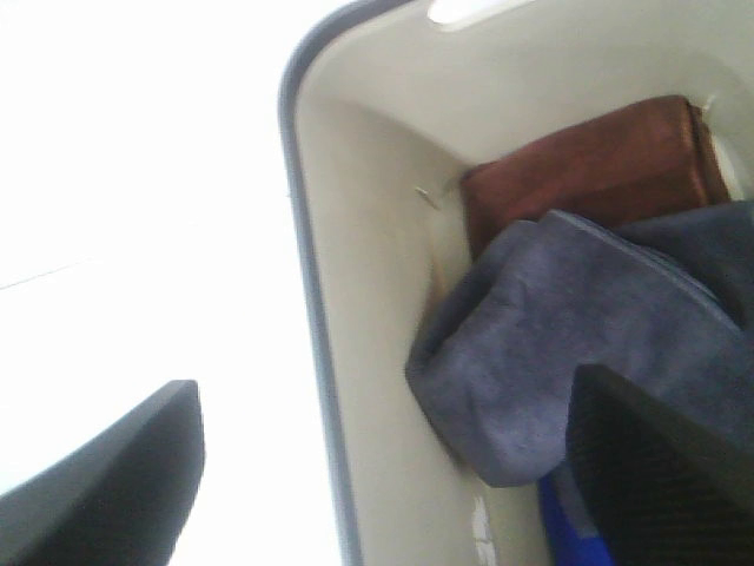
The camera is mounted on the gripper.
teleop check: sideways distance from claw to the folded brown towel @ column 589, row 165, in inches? 6.0 inches right
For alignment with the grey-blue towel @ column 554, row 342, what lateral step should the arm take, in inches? 4.2 inches right
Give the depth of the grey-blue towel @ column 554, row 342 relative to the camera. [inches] 13.6 inches
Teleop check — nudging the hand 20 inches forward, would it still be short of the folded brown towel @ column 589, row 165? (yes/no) no
